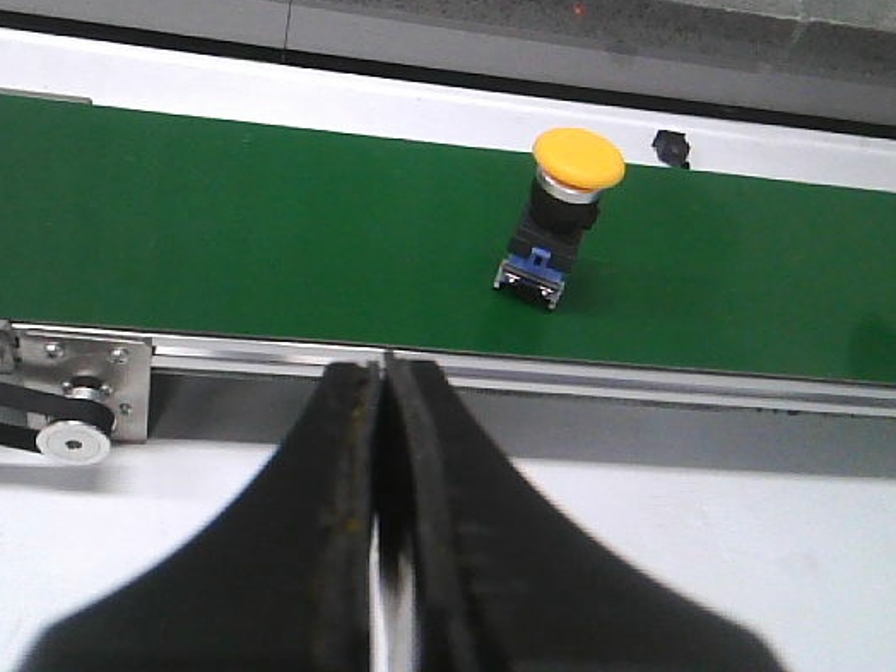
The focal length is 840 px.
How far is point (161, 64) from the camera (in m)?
0.600
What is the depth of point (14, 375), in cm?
33.5
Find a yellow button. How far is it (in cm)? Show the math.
Position in the image: (575, 158)
Edge pixels: (536, 144), (623, 173)
Size in the image = √((623 - 536)² + (173 - 144)²) = 92 px
Actual size ≈ 3.7 cm
Distance = focal length · actual size / size in the image = 840 · 3.7 / 92 = 33.8 cm
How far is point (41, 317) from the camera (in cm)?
32.8
